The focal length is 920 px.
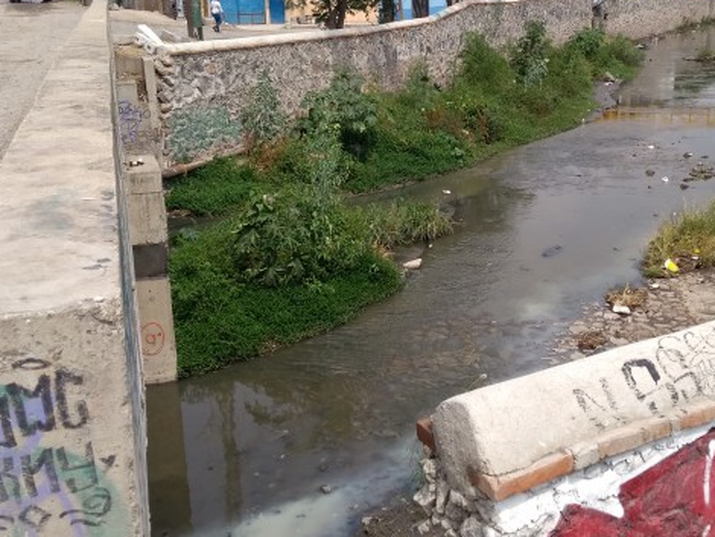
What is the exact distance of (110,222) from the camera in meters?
3.18

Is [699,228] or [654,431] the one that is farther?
[699,228]

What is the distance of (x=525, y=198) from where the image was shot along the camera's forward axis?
48.5 ft

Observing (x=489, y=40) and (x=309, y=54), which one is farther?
(x=489, y=40)

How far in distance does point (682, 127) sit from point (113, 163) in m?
18.7

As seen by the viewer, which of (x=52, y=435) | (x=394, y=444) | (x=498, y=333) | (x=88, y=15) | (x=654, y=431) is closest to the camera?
(x=52, y=435)

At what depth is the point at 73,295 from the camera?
7.80 feet

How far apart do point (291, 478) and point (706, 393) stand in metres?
4.60

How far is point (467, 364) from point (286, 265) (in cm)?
240

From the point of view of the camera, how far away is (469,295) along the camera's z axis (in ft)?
34.0

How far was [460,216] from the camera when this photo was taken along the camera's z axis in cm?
1376

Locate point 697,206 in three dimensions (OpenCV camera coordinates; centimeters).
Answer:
(509, -94, 1333)

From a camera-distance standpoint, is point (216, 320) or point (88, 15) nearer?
point (216, 320)

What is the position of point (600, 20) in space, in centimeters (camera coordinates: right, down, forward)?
(934, -956, 3451)

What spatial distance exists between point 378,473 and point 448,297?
3.73 m

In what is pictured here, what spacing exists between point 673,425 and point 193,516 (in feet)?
15.1

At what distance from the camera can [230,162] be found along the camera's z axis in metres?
14.0

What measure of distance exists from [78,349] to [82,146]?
2.45 metres

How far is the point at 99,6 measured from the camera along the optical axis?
21.4 meters

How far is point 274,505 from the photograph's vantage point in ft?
21.8

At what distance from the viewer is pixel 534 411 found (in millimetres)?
2621

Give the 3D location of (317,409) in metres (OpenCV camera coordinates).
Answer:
(-0.34, 1.22, 7.99)

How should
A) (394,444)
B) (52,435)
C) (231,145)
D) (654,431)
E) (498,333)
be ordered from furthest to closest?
(231,145) > (498,333) > (394,444) > (654,431) > (52,435)
